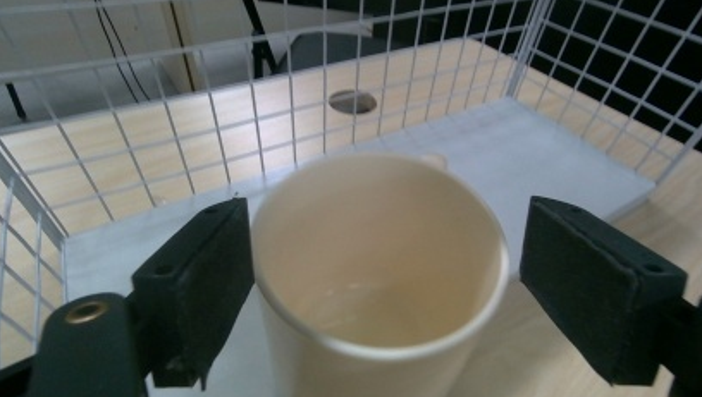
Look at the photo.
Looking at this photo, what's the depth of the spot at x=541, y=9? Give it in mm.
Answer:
321 mm
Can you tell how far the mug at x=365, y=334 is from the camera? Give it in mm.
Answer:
180 mm
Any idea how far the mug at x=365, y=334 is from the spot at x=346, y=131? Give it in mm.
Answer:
203 mm
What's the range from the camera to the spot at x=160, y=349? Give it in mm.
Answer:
65 mm
